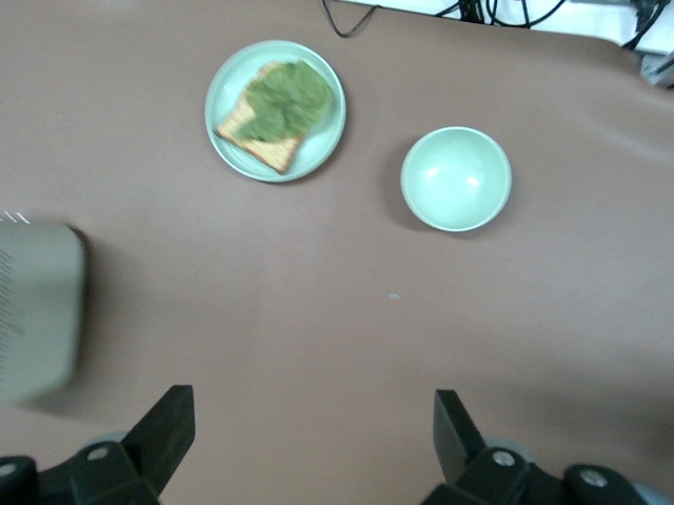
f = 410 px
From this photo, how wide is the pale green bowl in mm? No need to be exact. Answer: 139
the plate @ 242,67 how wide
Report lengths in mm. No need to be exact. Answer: 203
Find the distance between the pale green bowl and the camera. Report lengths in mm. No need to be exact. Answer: 564
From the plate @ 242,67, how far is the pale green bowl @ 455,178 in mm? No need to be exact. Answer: 346
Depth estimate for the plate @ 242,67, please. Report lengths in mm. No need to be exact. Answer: 592
